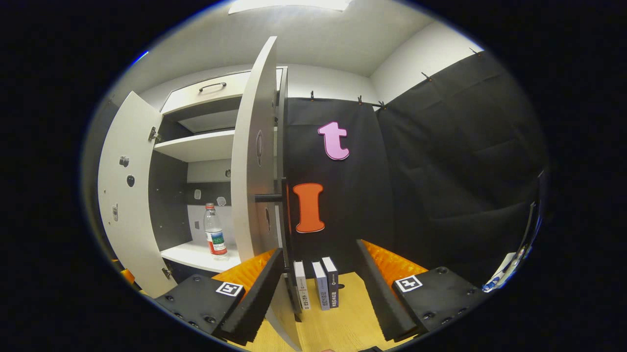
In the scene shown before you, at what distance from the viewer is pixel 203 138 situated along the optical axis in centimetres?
36.4

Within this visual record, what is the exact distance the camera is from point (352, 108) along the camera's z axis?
1049 millimetres

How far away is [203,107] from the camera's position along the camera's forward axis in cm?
41.2

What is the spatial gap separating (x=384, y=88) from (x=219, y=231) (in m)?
1.944

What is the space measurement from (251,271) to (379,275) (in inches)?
3.67

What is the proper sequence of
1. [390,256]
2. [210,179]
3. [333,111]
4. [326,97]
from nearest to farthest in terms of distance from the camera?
[390,256] < [210,179] < [333,111] < [326,97]

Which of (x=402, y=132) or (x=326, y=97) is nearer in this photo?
(x=402, y=132)

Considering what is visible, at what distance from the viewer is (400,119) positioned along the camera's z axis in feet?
2.936

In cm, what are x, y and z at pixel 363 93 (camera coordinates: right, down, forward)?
(53.4, -105.6, 139.6)

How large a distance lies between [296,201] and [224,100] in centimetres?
64.4

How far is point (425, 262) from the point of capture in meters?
0.618

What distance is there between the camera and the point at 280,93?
412 mm

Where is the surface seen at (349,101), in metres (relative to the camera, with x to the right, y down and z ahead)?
(0.276, -0.689, 1.064)

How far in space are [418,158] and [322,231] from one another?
74.4 cm

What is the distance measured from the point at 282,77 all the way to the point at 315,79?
1.161 metres

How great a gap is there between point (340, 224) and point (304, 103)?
0.939 m

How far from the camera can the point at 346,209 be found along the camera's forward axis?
885mm

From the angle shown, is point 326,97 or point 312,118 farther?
point 326,97

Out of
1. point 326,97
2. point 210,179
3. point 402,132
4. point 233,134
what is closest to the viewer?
point 233,134

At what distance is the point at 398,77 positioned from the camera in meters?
1.100

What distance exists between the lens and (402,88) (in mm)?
1096

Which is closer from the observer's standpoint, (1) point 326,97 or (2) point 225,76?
(2) point 225,76

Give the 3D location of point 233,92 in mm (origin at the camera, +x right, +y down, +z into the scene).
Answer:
(-264, -326, 392)
